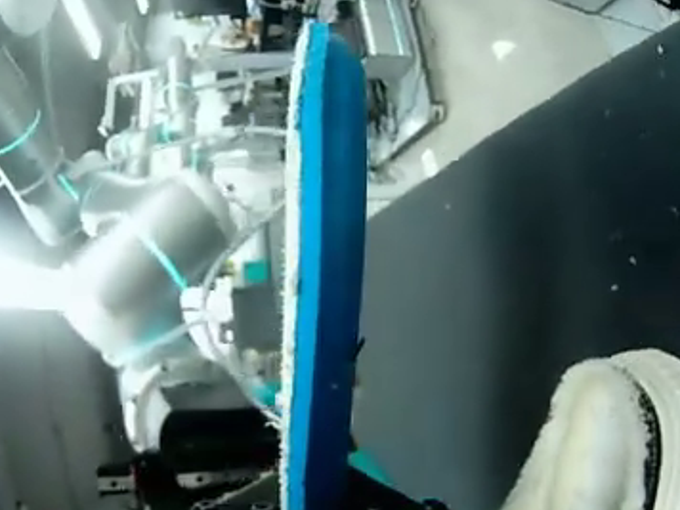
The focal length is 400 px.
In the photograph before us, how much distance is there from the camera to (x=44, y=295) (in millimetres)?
2360

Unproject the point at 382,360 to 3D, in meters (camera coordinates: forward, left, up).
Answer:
(0.530, -0.059, -0.141)

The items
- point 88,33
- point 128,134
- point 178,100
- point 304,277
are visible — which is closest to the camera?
point 304,277

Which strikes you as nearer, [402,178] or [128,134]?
[128,134]

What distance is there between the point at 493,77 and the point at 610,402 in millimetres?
1472

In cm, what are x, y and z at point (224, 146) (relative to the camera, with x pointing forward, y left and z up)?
(370.3, 108.8, 108.2)

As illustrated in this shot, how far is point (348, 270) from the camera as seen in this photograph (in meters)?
0.071

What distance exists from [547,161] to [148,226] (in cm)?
30.1

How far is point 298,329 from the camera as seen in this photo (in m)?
0.070

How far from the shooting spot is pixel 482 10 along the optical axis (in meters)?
1.293

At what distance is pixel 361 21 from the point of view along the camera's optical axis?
1.720 meters

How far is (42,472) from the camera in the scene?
2.803 meters

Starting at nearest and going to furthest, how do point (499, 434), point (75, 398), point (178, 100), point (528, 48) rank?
point (499, 434) < point (528, 48) < point (178, 100) < point (75, 398)

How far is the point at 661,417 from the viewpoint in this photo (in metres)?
0.105

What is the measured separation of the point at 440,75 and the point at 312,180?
188.7 centimetres

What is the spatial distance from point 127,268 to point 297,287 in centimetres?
28.5

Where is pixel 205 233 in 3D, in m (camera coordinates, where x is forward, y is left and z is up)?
(0.336, 0.115, 0.021)

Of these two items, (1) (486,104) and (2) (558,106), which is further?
(1) (486,104)

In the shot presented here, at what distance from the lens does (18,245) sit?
303.1cm

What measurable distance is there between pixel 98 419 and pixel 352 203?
586.5 cm

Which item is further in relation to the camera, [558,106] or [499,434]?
[499,434]

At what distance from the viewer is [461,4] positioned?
1.425 meters

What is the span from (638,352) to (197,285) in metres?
0.330
